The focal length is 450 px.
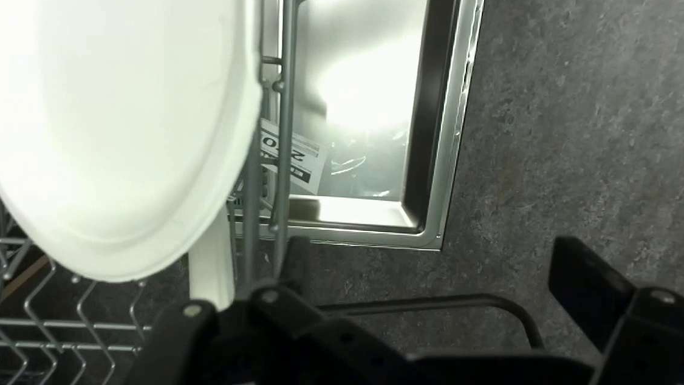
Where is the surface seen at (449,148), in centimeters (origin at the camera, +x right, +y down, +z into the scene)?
(16.0, -6.6, 66.8)

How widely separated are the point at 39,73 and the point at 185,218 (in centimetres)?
11.9

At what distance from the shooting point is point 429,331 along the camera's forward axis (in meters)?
1.054

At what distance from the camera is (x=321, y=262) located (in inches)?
38.91

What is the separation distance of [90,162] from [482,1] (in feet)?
1.880

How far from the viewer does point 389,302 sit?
1018 mm

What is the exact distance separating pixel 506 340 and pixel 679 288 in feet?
1.357

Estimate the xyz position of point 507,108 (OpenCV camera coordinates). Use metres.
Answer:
(0.329, -0.167, 0.888)

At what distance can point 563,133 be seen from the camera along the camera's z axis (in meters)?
0.907

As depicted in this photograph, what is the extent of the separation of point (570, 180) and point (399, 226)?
46.2 cm

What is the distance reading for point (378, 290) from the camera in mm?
1012

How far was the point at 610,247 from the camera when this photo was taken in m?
0.995

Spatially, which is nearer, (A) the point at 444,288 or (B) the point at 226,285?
(B) the point at 226,285

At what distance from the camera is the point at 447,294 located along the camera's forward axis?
3.357 feet

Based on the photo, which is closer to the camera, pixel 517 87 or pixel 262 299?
pixel 262 299

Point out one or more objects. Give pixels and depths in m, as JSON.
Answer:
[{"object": "dark bent chair tube", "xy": [430, 303], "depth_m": 1.012}]

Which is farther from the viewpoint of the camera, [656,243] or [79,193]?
[656,243]

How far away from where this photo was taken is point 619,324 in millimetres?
96
